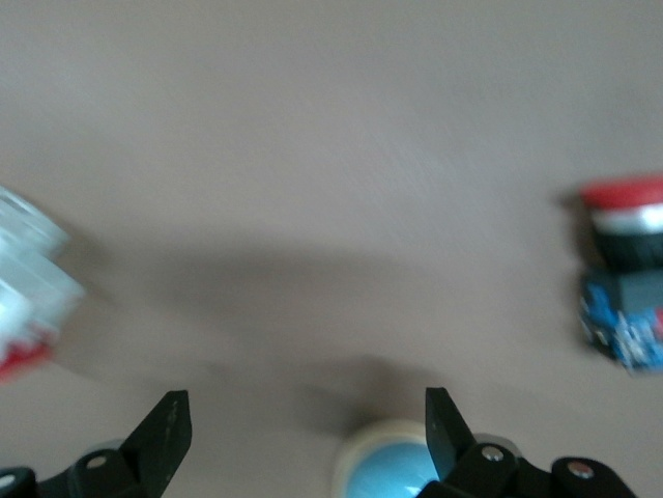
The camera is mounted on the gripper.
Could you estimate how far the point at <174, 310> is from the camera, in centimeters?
19.8 centimeters

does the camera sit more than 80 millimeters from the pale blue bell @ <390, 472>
Yes

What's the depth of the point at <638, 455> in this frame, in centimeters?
19.5 centimeters

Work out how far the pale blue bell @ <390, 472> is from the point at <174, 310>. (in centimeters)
12.7 centimeters

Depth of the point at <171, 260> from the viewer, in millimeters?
195 millimeters

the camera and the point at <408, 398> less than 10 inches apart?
Yes

